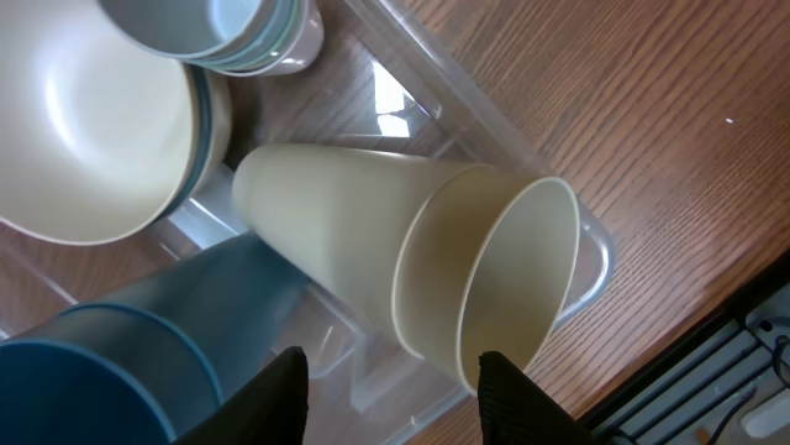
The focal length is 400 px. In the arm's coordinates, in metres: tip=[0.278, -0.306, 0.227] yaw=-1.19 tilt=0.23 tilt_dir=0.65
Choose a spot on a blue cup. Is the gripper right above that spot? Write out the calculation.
Blue cup: at (136, 359)
Spot straight below the gripper: (402, 292)
Offset right in the image ≈ -0.094 m
Offset up in the image ≈ -0.026 m
Image right, in the arm's axes = (cos(yaw), sin(yaw)) = (cos(-1.19), sin(-1.19)) = (0.372, -0.928)
Image up, in the arm's axes = (-sin(yaw), cos(yaw)) = (0.928, 0.372)
Move = offset right × image right + offset up × image up = -0.094 × (0.372, -0.928) + (-0.026) × (0.928, 0.372) = (-0.059, 0.078) m
New position = tip + move = (0.278, -0.306) + (-0.059, 0.078) = (0.219, -0.228) m
Distance to move = √((-0.059)² + 0.078²) = 0.098 m
Lined up (within 0.02 m)? 0.098 ≥ 0.02, so no
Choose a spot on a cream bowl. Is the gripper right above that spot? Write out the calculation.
Cream bowl: at (85, 111)
Spot straight below the gripper: (402, 292)
Offset right in the image ≈ -0.239 m
Offset up in the image ≈ 0.065 m
Image right, in the arm's axes = (cos(yaw), sin(yaw)) = (cos(-1.19), sin(-1.19)) = (0.372, -0.928)
Image up, in the arm's axes = (-sin(yaw), cos(yaw)) = (0.928, 0.372)
Move = offset right × image right + offset up × image up = -0.239 × (0.372, -0.928) + 0.065 × (0.928, 0.372) = (-0.029, 0.246) m
New position = tip + move = (0.278, -0.306) + (-0.029, 0.246) = (0.249, -0.060) m
Distance to move = √((-0.029)² + 0.246²) = 0.248 m
Lined up (within 0.02 m)? 0.248 ≥ 0.02, so no
